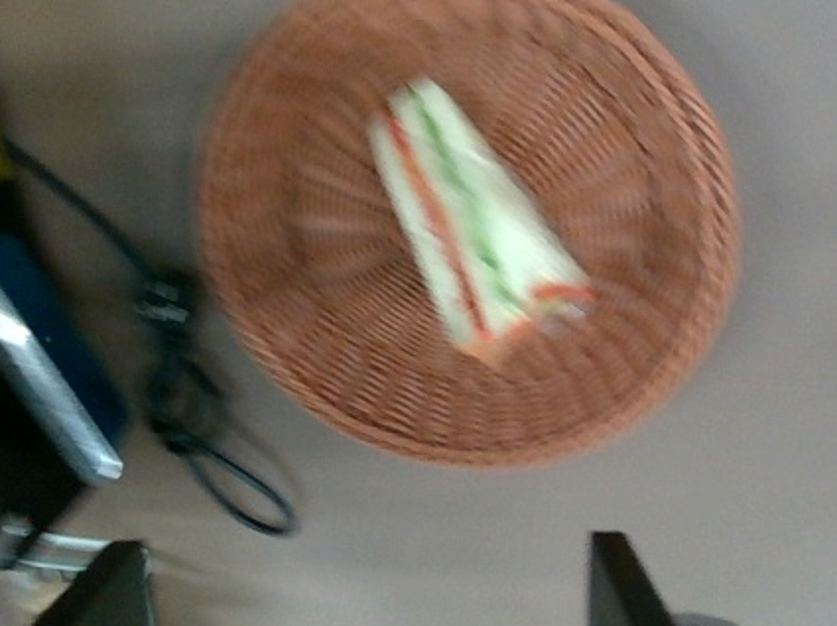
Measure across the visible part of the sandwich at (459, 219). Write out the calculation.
Real size ~ 6.1 cm
Edges: (412, 246), (516, 187)
Size in the image = sqrt((516 - 412)**2 + (246 - 187)**2) = 120 px
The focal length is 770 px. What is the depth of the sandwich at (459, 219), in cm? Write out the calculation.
Depth = focal length * real size / size in the image = 770 * 6.1 / 120 = 39.1 cm
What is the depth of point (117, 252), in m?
0.507
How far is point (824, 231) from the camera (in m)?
0.433
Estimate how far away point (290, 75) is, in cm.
41.0
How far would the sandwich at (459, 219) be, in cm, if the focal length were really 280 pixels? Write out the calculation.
Depth = focal length * real size / size in the image = 280 * 6.1 / 120 = 14.2 cm
